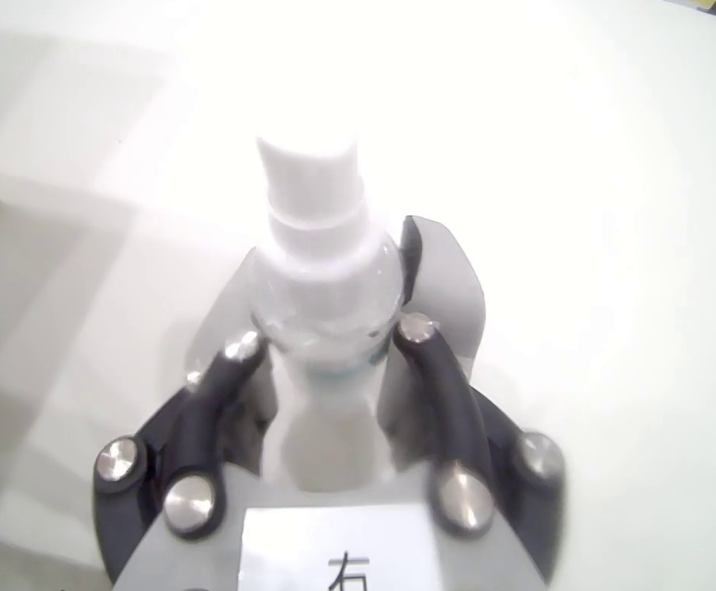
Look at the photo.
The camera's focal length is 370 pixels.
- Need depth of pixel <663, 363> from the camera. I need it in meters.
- about 0.190 meters
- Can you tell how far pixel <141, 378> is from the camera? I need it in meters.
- about 0.168 meters
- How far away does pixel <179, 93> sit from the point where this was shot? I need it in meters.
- about 0.221 meters
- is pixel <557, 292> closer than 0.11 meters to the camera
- no
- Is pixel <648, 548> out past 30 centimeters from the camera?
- no
